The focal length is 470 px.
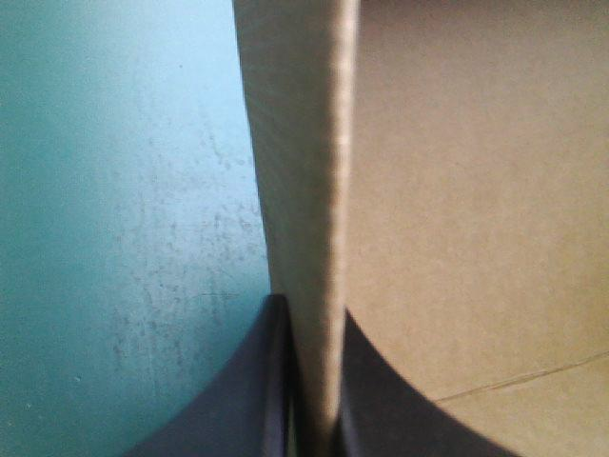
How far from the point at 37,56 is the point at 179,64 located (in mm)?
105

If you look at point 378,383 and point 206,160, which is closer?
point 378,383

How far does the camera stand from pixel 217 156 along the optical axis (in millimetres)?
373

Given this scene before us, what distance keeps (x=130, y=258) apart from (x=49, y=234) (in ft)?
0.181

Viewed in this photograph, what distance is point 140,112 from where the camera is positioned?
0.371 metres

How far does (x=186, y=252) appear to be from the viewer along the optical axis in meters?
0.339

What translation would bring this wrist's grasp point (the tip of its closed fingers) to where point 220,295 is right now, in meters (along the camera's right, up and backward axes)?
(-0.059, -0.033, -0.214)

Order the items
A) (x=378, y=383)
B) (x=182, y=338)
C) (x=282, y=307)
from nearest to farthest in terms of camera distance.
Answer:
(x=378, y=383)
(x=282, y=307)
(x=182, y=338)

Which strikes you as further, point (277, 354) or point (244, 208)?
point (244, 208)

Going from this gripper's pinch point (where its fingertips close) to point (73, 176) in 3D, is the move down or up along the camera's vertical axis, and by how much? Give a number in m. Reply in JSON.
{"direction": "up", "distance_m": 0.052}

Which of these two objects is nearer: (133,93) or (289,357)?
(289,357)

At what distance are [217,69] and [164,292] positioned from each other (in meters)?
0.194

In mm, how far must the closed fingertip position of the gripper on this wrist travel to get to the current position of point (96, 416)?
232

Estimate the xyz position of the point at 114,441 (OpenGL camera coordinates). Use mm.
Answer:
(-112, -142, -287)

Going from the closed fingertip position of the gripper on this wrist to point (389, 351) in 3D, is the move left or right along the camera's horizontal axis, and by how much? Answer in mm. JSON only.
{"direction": "right", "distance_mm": 34}

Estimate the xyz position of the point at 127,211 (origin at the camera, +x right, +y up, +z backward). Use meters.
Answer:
(-0.125, -0.005, -0.339)

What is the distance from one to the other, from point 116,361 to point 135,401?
0.028 m

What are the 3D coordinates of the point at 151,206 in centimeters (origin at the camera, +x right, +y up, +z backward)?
(-10.9, -0.1, -34.5)

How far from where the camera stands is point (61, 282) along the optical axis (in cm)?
31.2

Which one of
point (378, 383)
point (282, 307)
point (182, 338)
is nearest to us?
point (378, 383)

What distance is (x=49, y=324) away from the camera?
0.301 m

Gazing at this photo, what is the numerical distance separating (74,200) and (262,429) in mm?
311

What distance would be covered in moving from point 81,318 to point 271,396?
0.274 m

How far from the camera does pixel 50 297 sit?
12.09 inches

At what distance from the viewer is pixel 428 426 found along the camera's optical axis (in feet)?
0.212

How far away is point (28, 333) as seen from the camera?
0.297m

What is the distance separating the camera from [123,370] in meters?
0.302
